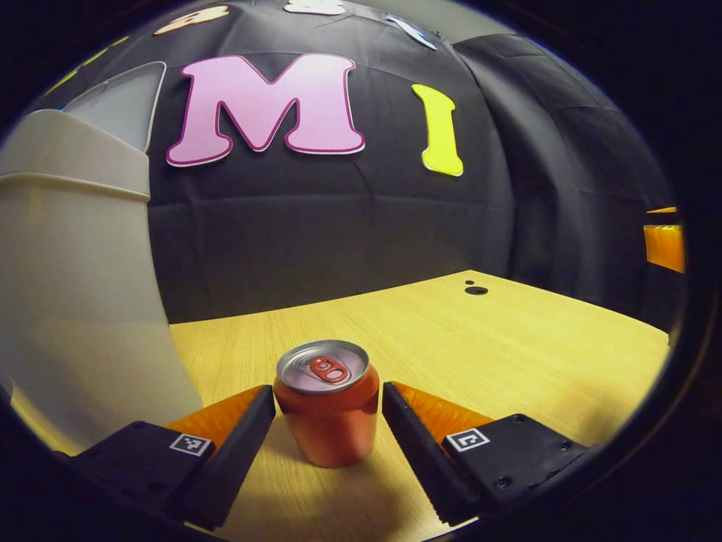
distance the counter @ (490, 346) to the pop can @ (328, 409): 30.4 cm
the spot at (408, 264)–the spot at (372, 131) distance: 35.0 cm
the spot at (201, 143) → the spot at (367, 365) length: 44.2 cm
